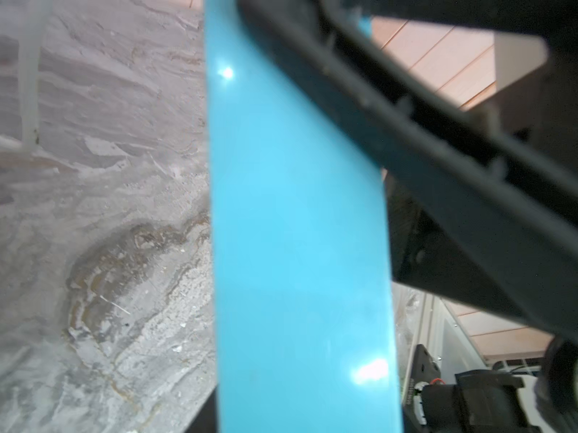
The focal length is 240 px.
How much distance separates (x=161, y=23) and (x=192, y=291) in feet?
1.265

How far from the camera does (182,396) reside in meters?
0.207

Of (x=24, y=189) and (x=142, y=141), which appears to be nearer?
(x=24, y=189)

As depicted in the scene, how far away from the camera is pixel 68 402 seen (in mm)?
170

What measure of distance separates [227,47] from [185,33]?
0.458 meters

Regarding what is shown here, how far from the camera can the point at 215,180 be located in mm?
51

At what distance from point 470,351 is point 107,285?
76.0 centimetres

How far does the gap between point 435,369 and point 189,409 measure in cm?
44.9

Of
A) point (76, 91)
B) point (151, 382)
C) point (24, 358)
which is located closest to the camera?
point (24, 358)

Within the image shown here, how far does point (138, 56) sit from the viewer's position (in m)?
0.333

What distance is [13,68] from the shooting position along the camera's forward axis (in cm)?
23.8

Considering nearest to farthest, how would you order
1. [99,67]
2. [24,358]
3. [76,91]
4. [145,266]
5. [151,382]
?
1. [24,358]
2. [151,382]
3. [145,266]
4. [76,91]
5. [99,67]

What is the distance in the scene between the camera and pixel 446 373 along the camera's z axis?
0.472 metres

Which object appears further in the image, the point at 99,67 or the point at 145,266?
the point at 99,67

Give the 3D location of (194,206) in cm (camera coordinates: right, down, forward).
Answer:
(-10.9, -1.1, 28.9)

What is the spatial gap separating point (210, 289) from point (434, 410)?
0.369 meters

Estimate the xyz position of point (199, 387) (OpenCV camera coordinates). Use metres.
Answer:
(-0.079, 0.142, 0.218)

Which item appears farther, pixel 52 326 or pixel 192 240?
pixel 192 240

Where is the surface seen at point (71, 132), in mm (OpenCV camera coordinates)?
(-207, -75, 244)

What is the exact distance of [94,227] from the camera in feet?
0.728

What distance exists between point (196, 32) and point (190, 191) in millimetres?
305

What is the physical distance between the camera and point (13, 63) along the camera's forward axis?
0.240m

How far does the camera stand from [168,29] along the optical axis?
0.391 metres
